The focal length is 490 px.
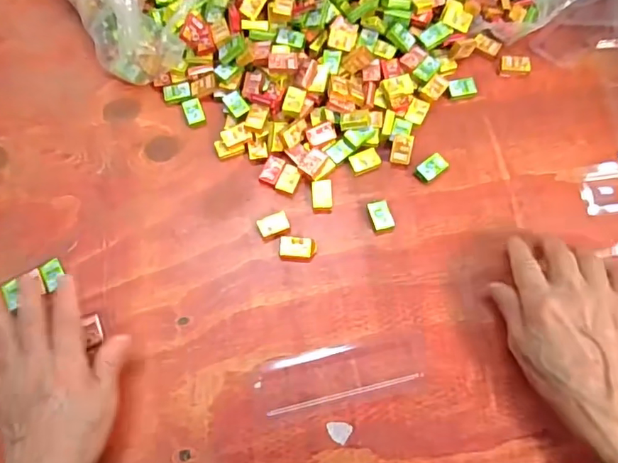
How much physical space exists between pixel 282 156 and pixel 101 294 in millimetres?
197

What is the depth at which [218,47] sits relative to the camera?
0.455 meters

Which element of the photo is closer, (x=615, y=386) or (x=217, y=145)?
(x=615, y=386)

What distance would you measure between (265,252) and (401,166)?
0.475ft

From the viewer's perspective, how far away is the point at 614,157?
1.456ft

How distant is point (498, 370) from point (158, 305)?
0.273m

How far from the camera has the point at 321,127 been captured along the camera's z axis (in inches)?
17.18

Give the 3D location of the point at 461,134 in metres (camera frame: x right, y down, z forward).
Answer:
(0.139, -0.088, 0.459)

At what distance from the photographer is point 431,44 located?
0.469 m

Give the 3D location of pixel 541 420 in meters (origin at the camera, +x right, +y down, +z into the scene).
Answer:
(0.174, 0.142, 0.372)

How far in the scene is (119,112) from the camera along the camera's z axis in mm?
464

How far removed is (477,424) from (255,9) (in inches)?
15.66

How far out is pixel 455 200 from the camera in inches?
17.12

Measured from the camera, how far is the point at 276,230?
418 mm

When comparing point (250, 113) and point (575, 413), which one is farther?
point (250, 113)

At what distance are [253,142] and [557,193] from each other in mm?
269

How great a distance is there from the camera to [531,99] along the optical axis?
47.4 centimetres

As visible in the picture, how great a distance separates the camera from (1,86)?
47.8cm

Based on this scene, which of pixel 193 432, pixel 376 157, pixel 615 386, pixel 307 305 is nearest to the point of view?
pixel 615 386

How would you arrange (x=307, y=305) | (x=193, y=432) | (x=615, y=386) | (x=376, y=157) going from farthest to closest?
1. (x=376, y=157)
2. (x=307, y=305)
3. (x=193, y=432)
4. (x=615, y=386)

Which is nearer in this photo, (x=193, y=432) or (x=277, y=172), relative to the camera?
(x=193, y=432)

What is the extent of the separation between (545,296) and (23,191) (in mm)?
439

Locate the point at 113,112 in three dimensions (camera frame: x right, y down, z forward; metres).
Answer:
(-0.187, -0.114, 0.465)
